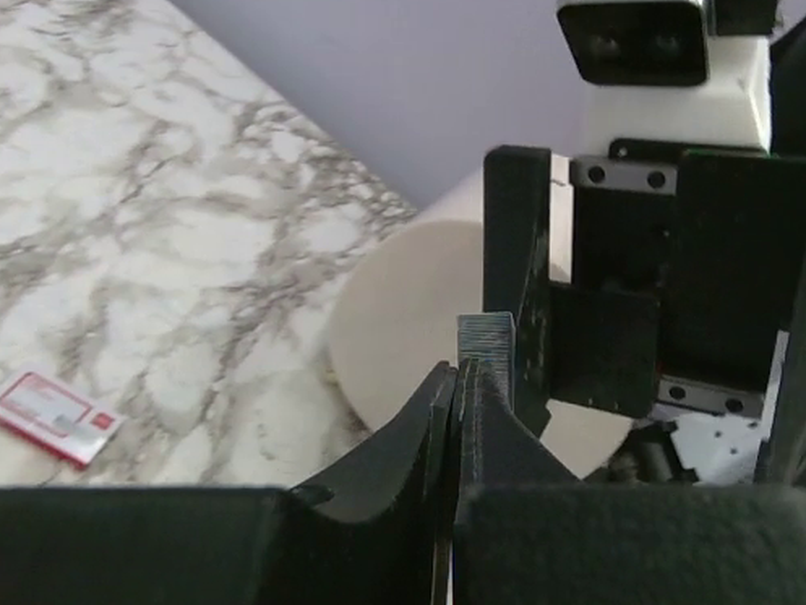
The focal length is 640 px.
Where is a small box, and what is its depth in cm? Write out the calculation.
Location: (39, 407)
Opposite edges: (34, 443), (66, 383)
Span in pixels = √((66 - 34)² + (443 - 383)²) = 68 px
Physical span ≈ 4.0 cm
Distance from the camera = focal length · physical span / span in pixels = 640 · 4.0 / 68 = 37.6 cm
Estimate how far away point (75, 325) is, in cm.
43.8
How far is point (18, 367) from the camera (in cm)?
39.9
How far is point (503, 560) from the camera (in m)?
0.031
